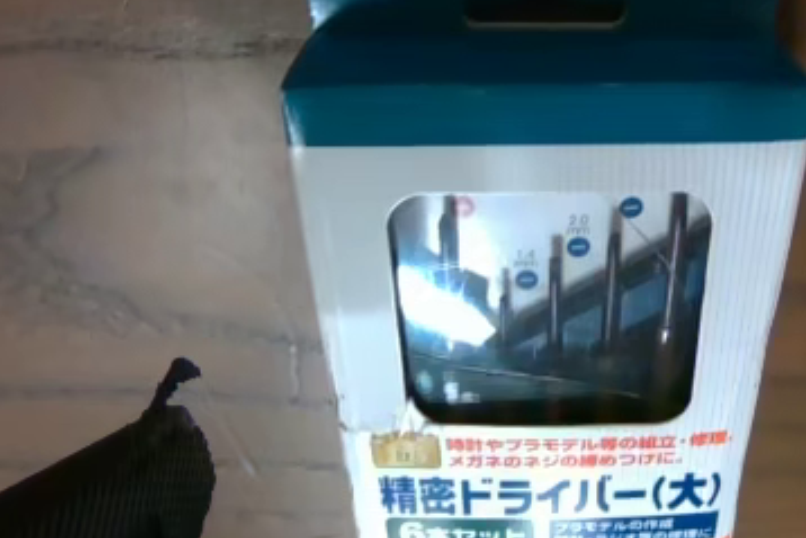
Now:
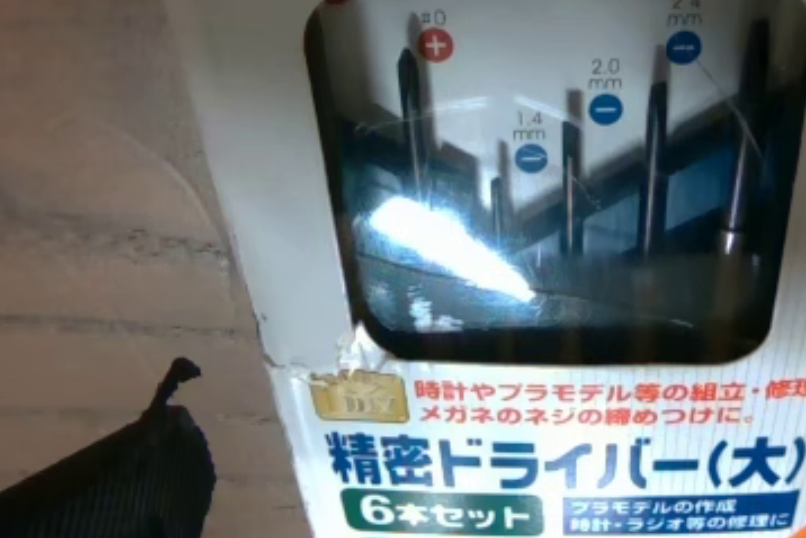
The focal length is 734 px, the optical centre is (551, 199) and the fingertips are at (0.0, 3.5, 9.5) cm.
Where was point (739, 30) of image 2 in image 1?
[668, 197]
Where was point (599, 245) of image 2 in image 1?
[574, 339]
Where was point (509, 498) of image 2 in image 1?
[510, 522]
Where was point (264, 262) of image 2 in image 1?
[347, 359]
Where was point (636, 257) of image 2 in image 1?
[599, 348]
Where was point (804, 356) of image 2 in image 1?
[716, 415]
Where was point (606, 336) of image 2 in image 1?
[579, 404]
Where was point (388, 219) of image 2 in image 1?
[432, 328]
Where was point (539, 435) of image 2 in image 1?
[533, 475]
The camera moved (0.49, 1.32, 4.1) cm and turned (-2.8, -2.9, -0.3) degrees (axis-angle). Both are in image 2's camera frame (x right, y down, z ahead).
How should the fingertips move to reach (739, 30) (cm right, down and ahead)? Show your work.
In image 1: (668, 197)
Lens distortion: small
Corrected for the turn = (668, 197) rotated by (2.8, 2.9, 0.3) degrees = (707, 162)
Shift in y = 162 - 30 = 132 px
Pixels from centre = 162 - 199 = -37 px
Depth = (focal length * move down - pixels from centre * move ahead) / shift = (734 * 1.32 - (-37) * 4.1) / 132 = (968.88 - (-151.7)) / 132 = 1120.58 / 132 = 8.5 cm
Right of the camera = (x - centre x) * depth / focal length = (739 - 551) * 8.5 / 734 = 2.2 cm
Down from the camera = (y - centre y) * depth / focal length = (30 - 199) * 8.5 / 734 = -2.0 cm
From the fingertips = (right, down, depth) - fingertips = (2.2, -2.0, 8.5) - (0.0, 3.5, 9.5) = (2.2, -5.5, -1.0) cm
Would closing now pinch that exact spot? no
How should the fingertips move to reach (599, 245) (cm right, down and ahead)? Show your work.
In image 1: (574, 339)
Lens distortion: small
Corrected for the turn = (574, 339) rotated by (2.8, 2.9, 0.3) degrees = (610, 303)
Shift in y = 303 - 245 = 58 px
Pixels from centre = 303 - 199 = 104 px
Depth = (focal length * move down - pixels from centre * move ahead) / shift = (734 * 1.32 - 104 * 4.1) / 58 = (968.88 - 426.4) / 58 = 542.48 / 58 = 9.4 cm
Right of the camera = (x - centre x) * depth / focal length = (599 - 551) * 9.4 / 734 = 0.6 cm
Down from the camera = (y - centre y) * depth / focal length = (245 - 199) * 9.4 / 734 = 0.6 cm
From the fingertips = (right, down, depth) - fingertips = (0.6, 0.6, 9.4) - (0.0, 3.5, 9.5) = (0.6, -2.9, -0.1) cm
Would closing now pinch that exact spot? no
